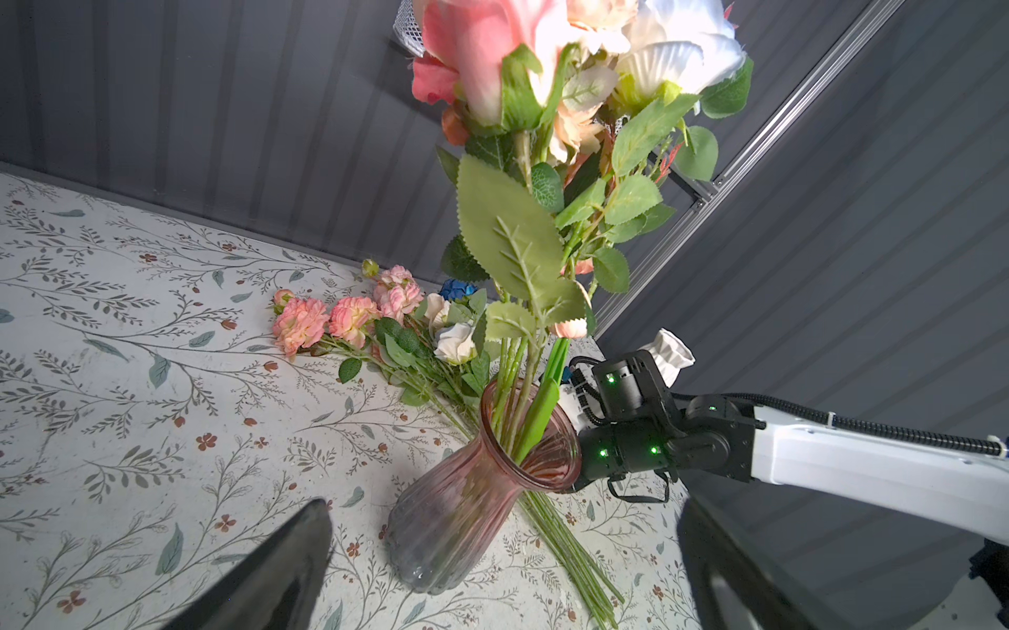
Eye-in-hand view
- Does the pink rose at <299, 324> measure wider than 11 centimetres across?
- No
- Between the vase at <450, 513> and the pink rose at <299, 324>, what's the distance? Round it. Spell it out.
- Twenty-eight centimetres
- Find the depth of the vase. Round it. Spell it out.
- Thirty-one centimetres
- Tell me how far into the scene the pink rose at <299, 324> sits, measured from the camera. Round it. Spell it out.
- Forty-three centimetres
